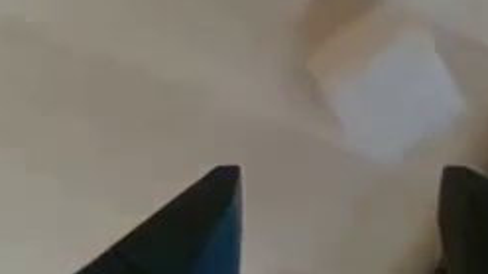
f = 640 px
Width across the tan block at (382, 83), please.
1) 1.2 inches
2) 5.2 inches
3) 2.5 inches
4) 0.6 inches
1)
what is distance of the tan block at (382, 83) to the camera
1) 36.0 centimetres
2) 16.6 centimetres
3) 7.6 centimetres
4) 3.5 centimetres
2)
